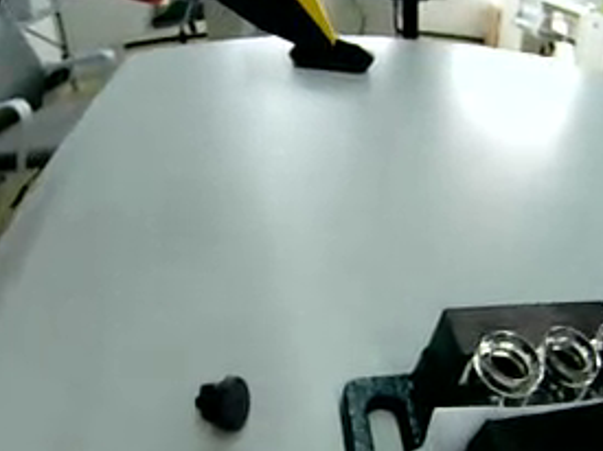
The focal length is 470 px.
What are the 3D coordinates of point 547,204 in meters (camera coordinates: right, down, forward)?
(0.168, -0.021, 0.287)

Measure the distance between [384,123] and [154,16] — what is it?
3165 millimetres

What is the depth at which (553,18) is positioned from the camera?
135.00 inches

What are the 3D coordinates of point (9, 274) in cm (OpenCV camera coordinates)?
(-15.4, 2.2, 21.3)

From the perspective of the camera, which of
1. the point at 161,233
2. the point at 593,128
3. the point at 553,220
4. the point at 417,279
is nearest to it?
the point at 417,279

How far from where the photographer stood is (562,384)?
10.9 centimetres

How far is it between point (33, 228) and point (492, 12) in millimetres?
5054

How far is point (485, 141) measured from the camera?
0.363m

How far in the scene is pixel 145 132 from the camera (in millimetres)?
364

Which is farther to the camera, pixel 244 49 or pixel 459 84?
pixel 244 49

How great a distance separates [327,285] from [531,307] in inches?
3.75

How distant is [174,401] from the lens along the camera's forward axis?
155 millimetres

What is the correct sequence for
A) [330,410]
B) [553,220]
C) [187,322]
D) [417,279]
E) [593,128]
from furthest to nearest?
[593,128]
[553,220]
[417,279]
[187,322]
[330,410]

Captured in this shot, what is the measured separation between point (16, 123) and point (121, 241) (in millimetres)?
1422

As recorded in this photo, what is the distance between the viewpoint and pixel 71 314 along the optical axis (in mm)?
190

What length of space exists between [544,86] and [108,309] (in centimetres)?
60.1

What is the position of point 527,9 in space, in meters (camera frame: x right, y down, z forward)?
(2.111, -2.017, 3.570)

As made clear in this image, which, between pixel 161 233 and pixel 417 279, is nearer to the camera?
pixel 417 279

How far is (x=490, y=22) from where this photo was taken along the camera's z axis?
14.026ft

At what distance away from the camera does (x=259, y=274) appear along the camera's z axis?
21.5cm

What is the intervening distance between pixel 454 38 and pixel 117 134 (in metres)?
4.825

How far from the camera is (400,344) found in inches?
7.19

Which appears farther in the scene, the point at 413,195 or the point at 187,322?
the point at 413,195
